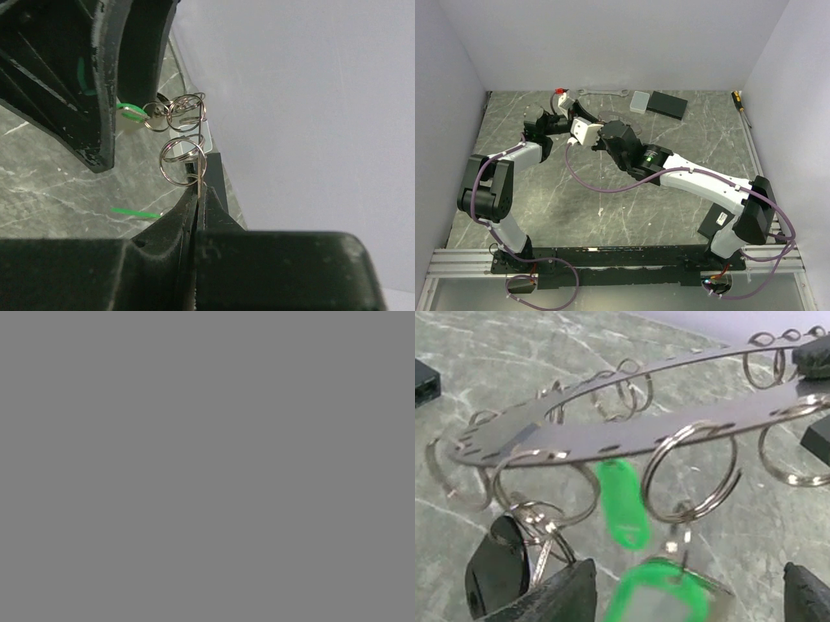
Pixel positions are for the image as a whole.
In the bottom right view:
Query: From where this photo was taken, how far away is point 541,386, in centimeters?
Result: roughly 58.4 centimeters
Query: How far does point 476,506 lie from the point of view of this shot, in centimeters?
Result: roughly 45.5 centimeters
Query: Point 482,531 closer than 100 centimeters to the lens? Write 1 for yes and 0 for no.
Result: 1
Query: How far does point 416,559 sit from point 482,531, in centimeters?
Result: roughly 5.0 centimeters
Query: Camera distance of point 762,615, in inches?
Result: roughly 16.5 inches
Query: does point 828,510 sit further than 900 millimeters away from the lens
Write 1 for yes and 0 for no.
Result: 0
